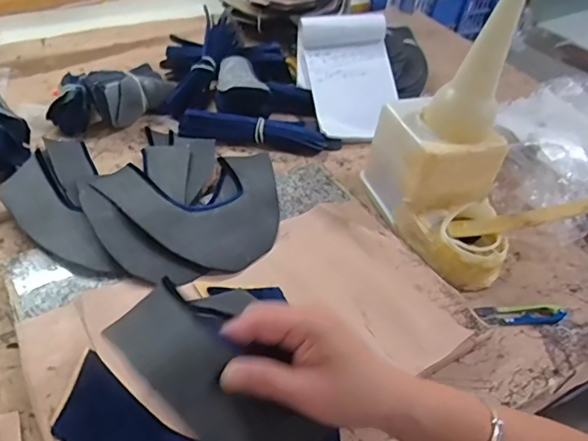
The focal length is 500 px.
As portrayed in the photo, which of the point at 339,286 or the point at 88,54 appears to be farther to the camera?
the point at 88,54

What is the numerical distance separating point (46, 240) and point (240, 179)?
23.4 cm

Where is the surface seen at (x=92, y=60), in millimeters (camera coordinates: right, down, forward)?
(-334, -264, 808)

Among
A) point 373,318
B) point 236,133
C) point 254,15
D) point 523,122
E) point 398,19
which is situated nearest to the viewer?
point 373,318

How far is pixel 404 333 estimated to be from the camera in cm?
47.9

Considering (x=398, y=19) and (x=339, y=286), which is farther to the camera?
(x=398, y=19)

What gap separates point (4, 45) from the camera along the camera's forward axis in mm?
750

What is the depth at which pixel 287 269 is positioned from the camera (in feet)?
1.699

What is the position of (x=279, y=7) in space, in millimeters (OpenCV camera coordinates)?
(-26, -363, 861)

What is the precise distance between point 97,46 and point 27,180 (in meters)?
0.356

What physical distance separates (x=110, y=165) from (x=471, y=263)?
0.450 metres

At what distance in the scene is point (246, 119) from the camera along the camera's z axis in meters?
0.697

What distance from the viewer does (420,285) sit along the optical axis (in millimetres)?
528

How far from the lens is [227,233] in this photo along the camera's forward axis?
53.4cm

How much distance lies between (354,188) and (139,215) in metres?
0.289

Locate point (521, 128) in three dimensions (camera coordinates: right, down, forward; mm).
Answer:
(336, -136, 775)

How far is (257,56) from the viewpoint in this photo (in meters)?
0.807

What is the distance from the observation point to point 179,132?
0.691 metres

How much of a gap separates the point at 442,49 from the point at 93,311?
82.6 cm

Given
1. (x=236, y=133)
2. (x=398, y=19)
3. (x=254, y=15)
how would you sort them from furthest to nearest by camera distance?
(x=398, y=19) > (x=254, y=15) > (x=236, y=133)

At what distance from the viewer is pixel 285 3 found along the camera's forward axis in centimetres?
85.5

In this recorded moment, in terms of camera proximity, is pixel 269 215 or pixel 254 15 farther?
pixel 254 15

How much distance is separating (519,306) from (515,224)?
0.087 m
